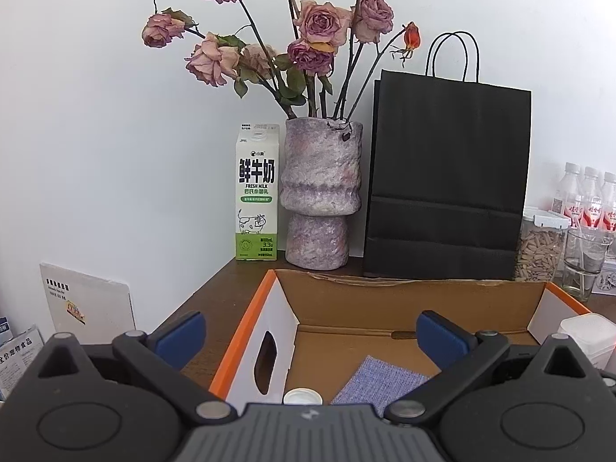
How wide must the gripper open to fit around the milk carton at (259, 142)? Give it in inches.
About 2.7 inches.
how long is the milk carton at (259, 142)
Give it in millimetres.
About 232 millimetres.
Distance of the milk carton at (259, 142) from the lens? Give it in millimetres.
About 521 millimetres.
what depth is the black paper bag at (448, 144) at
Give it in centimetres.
About 46.2 centimetres.
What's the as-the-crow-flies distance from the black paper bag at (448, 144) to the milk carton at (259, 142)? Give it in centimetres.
About 29.9 centimetres.
